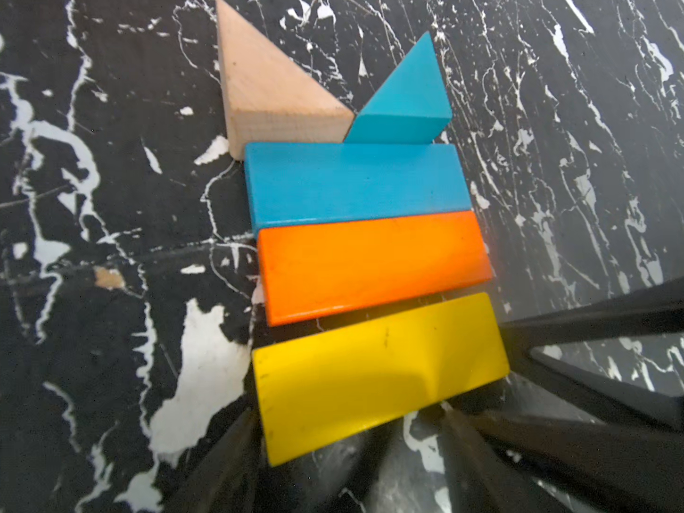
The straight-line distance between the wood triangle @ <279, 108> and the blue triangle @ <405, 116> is 4.5 centimeters.
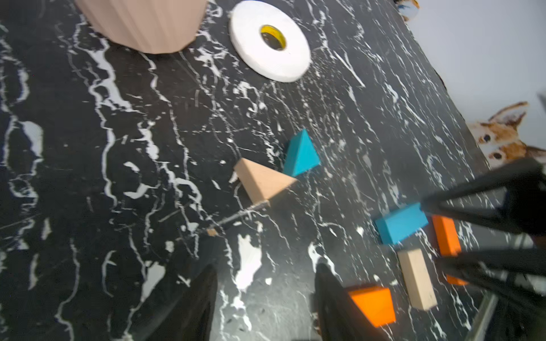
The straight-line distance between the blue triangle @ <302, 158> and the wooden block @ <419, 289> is 21.1 centimeters.
